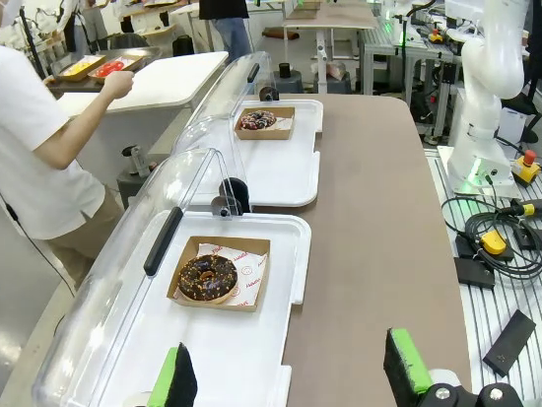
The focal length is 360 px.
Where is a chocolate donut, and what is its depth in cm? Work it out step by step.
Pixel: (208, 280)
Endpoints: (179, 279), (237, 279)
Size in pixels = 237 - 179 = 58 px
Real size: about 8.9 cm
Distance = focal length * real size / size in pixels = 360 * 8.9 / 58 = 55.2 cm
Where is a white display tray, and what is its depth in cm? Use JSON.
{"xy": [236, 347], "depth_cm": 48.0}
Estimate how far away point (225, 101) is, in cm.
63.2
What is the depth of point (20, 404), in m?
1.306
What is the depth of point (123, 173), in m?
1.766
